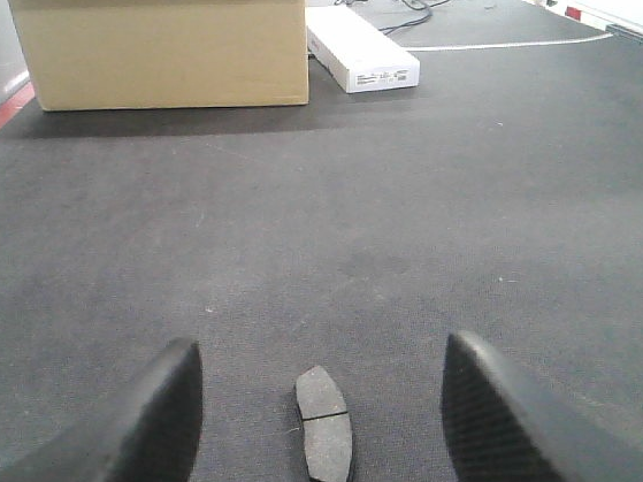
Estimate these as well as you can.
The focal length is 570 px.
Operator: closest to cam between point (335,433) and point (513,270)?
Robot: Point (335,433).
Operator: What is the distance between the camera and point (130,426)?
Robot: 83mm.
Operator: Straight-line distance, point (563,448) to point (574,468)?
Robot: 5mm.
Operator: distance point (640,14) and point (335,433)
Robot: 1356mm.
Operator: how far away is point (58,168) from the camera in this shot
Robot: 792mm.
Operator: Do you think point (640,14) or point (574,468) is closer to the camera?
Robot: Point (574,468).
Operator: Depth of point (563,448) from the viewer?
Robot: 77mm.
